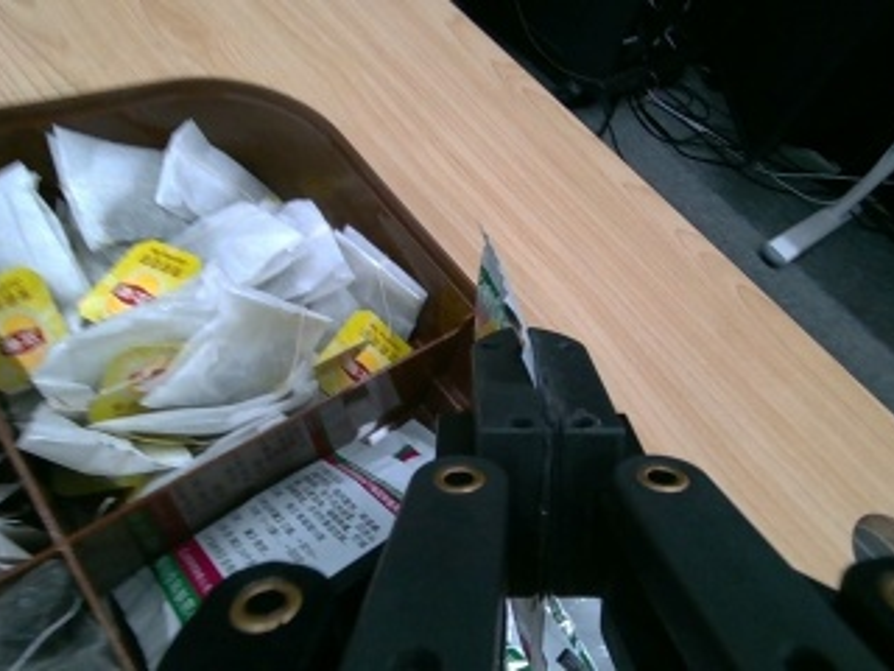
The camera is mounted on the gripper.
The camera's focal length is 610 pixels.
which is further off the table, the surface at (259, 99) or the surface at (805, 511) The surface at (259, 99)
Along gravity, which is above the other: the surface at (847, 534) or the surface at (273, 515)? The surface at (273, 515)
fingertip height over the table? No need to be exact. 120 mm
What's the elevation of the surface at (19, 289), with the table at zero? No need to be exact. 42 mm
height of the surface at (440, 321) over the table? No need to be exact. 43 mm
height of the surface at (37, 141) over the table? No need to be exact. 54 mm
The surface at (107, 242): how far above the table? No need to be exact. 44 mm
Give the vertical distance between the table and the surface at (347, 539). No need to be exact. 42 mm
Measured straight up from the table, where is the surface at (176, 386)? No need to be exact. 47 mm
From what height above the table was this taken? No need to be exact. 208 mm
